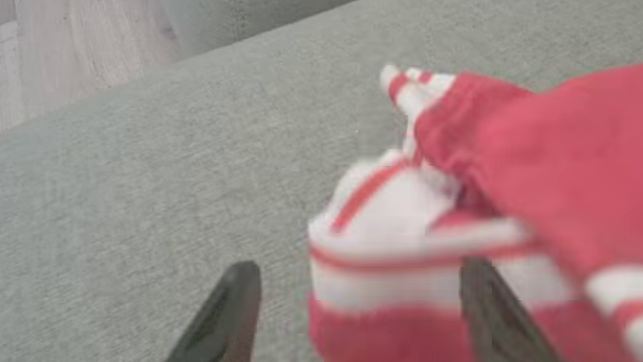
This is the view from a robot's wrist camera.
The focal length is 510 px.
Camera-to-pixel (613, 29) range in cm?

Roughly 20.0 centimeters.

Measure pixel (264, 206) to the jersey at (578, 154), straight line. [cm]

About 9.6 centimeters apart.

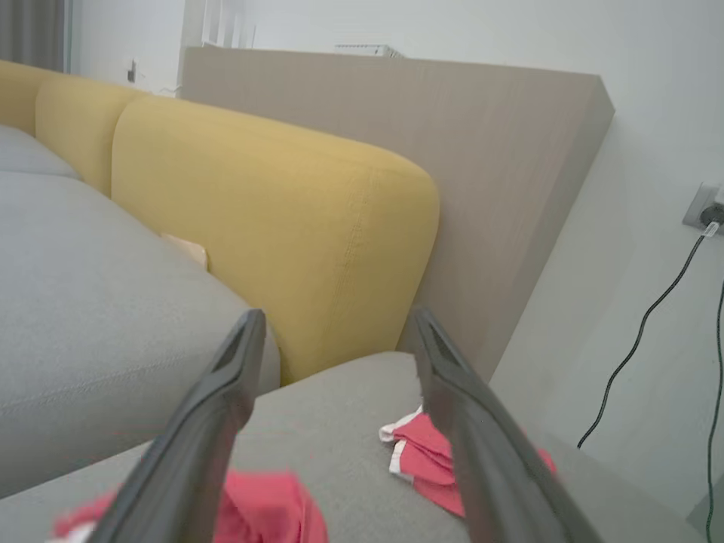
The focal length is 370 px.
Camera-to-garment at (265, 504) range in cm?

Roughly 24.2 centimeters.

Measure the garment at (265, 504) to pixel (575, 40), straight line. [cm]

About 111.6 centimeters apart.

